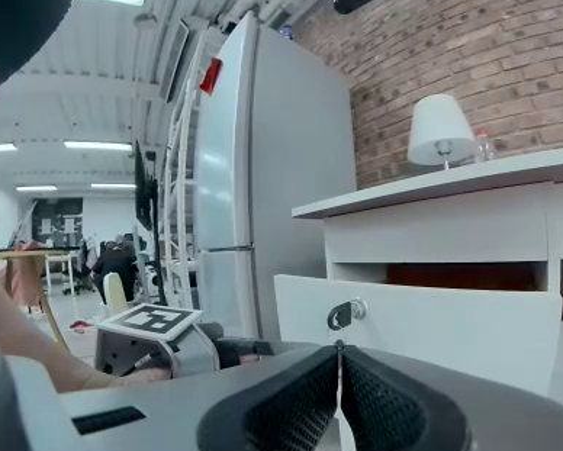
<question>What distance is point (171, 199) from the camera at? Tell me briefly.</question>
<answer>The camera sees point (171, 199) at a depth of 134 cm.</answer>
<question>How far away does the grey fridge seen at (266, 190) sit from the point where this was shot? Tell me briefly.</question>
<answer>In this image, the depth of the grey fridge seen at (266, 190) is roughly 64 cm.</answer>
